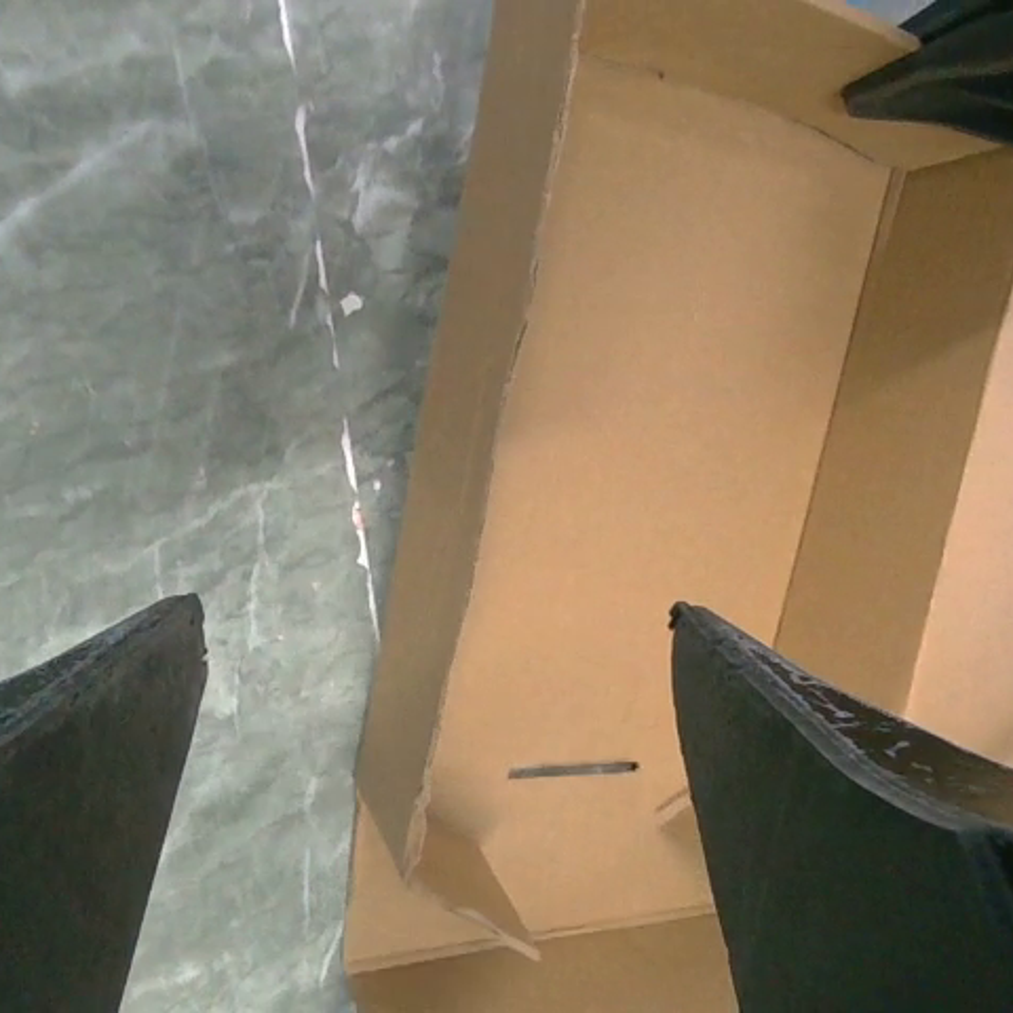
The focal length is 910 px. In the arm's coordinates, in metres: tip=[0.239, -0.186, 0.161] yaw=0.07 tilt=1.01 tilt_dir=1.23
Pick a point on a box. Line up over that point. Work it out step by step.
Box: at (800, 326)
Spot straight below the gripper: (186, 566)
Offset right in the image ≈ 0.219 m
Offset up in the image ≈ 0.091 m
Image right, in the arm's axes = (cos(yaw), sin(yaw)) = (cos(0.07), sin(0.07)) = (0.998, 0.070)
Image up, in the arm's axes = (-sin(yaw), cos(yaw)) = (-0.070, 0.998)
Move = offset right * image right + offset up * image up = 0.219 * (0.998, 0.070) + 0.091 * (-0.070, 0.998) = (0.212, 0.106) m
Target = tip + move = (0.239, -0.186) + (0.212, 0.106) = (0.451, -0.080) m
Length of the move = sqrt(0.212^2 + 0.106^2) = 0.237 m
Already lined up (within 0.02 m)? 0.237 >= 0.02, so no
